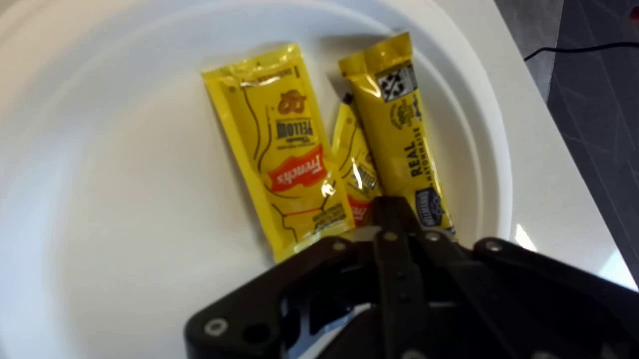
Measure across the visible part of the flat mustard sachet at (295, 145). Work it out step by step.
True span ≈ 3.8 cm
Endpoints: (239, 168), (326, 134)
Apparent span = √((326 - 239)² + (168 - 134)²) = 93 px
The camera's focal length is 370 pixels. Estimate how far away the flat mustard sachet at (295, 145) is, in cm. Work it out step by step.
Distance = focal length × true span / apparent span = 370 × 3.8 / 93 = 15.1 cm
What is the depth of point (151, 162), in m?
0.13
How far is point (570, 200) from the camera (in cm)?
23.2
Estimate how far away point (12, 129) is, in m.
0.11
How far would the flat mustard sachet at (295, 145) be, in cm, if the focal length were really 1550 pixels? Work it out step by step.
Distance = focal length × true span / apparent span = 1550 × 3.8 / 93 = 63.3 cm
